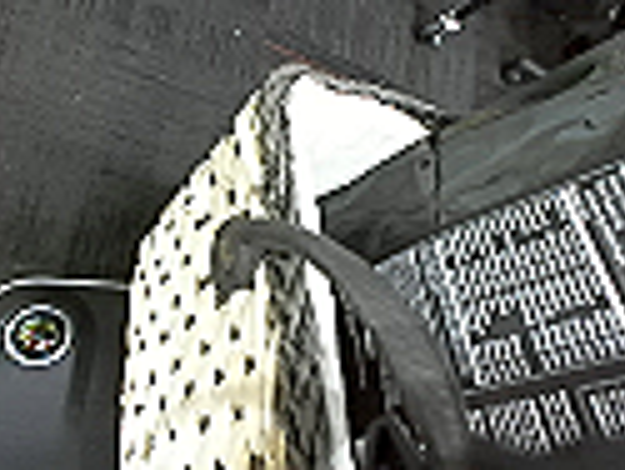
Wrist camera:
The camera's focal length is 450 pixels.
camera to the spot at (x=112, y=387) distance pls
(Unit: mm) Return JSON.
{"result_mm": 439}
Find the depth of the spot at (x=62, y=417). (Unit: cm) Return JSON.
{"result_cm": 40.7}
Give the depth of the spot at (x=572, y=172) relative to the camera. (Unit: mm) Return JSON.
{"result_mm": 190}
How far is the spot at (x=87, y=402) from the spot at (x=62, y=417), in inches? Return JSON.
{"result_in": 0.9}
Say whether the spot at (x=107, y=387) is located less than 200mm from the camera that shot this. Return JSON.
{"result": false}
